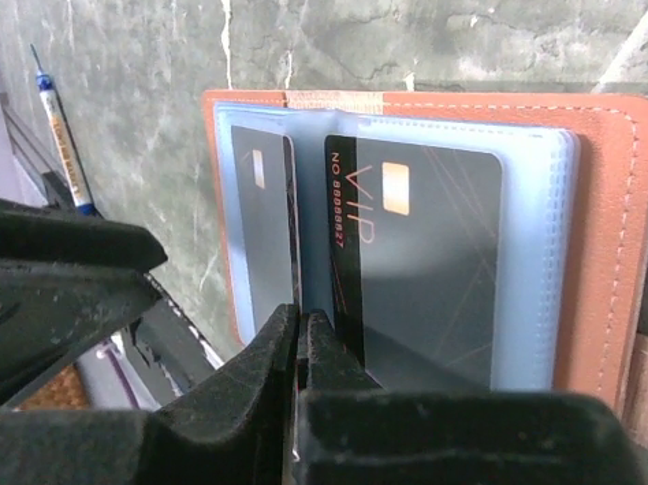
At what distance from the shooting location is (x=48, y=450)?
32 millimetres

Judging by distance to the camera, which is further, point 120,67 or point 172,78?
point 120,67

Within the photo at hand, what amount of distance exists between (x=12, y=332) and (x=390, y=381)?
10.7cm

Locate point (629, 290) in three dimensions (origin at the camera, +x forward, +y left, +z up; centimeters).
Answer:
(8.8, -5.0, -0.8)

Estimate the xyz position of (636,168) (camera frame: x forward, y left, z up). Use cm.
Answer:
(8.3, -4.8, 1.1)

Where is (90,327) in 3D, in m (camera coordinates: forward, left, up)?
(0.157, 0.068, -0.025)

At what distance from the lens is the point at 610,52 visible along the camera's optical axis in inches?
3.38

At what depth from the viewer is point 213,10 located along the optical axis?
0.595 feet

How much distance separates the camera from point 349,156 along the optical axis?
5.05 inches

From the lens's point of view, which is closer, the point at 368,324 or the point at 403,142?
the point at 403,142

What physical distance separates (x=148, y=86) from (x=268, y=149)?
4.86 inches

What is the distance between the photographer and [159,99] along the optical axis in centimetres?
24.1

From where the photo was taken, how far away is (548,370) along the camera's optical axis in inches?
3.90

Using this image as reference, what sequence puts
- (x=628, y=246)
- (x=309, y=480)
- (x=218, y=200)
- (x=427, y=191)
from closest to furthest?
(x=309, y=480)
(x=628, y=246)
(x=427, y=191)
(x=218, y=200)

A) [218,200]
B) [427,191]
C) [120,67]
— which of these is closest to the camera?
[427,191]

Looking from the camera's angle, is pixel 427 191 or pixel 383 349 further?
pixel 383 349

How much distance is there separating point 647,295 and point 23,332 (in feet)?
0.51

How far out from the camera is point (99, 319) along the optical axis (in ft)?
0.51

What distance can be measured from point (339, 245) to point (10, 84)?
54.9 cm

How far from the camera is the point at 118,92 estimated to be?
0.28m

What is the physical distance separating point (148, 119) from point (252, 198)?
0.389 ft

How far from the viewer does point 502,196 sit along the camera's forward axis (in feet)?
0.32
